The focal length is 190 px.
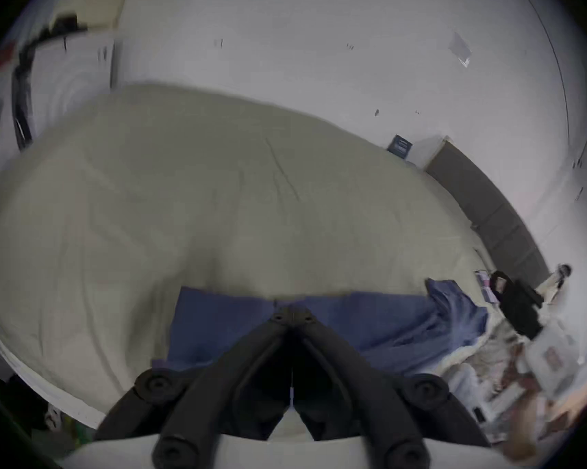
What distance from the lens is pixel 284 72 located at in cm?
75.7

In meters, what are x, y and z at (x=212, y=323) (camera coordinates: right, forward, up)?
(-0.080, 0.170, -0.089)

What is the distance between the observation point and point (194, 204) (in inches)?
10.39

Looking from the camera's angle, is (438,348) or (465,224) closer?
(438,348)

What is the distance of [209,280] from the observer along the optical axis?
0.211m

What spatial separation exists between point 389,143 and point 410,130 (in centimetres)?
18.7

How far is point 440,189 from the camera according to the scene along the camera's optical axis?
959 millimetres

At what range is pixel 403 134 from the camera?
3.468 feet

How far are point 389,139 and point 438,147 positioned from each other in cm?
42.8

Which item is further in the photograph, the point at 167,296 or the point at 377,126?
the point at 377,126

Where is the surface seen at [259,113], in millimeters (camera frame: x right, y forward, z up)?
(-129, 633, 455)

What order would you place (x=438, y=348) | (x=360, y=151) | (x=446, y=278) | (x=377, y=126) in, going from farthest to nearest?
(x=377, y=126), (x=360, y=151), (x=446, y=278), (x=438, y=348)

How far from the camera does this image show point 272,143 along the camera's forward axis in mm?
478

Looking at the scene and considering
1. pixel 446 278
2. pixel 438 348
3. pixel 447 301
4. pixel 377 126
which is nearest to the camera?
pixel 438 348

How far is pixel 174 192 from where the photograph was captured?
26.1cm

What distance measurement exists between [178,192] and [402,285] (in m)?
0.433

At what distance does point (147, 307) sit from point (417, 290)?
45.7 cm

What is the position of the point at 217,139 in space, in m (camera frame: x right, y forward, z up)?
(-0.178, 0.398, 0.221)

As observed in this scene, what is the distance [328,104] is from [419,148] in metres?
0.769

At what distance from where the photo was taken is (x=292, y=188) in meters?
0.377

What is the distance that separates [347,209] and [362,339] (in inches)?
10.62

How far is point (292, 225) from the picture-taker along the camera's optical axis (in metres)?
0.315

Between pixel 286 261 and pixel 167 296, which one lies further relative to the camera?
pixel 286 261
